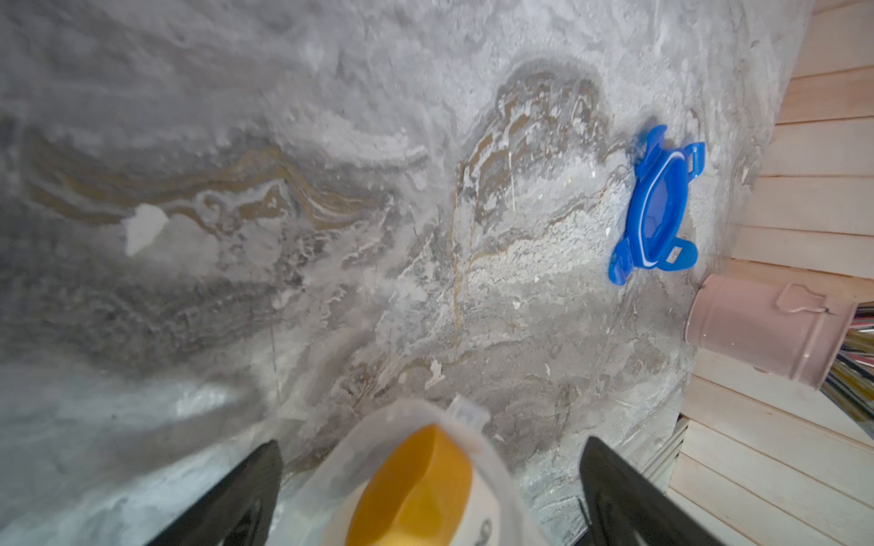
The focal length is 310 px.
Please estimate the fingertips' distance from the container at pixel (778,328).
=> 41.8 centimetres
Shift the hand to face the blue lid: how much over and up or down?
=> 15.4 centimetres to the right, 5.4 centimetres up
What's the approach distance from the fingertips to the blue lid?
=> 15.5 centimetres
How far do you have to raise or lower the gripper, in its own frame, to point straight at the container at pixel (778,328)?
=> 9.4 centimetres down
